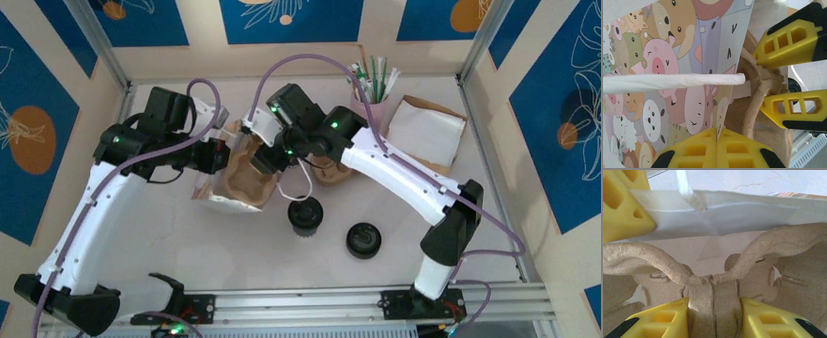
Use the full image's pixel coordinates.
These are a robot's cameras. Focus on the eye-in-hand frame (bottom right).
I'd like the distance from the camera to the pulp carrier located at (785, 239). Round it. 7 centimeters.
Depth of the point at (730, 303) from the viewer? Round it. 7 centimeters.
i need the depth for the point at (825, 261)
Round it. 9 centimeters.
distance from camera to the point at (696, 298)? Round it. 7 centimeters.
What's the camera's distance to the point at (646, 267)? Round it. 8 centimeters.
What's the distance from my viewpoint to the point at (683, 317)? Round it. 7 centimeters.
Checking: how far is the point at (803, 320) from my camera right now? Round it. 6 centimeters.
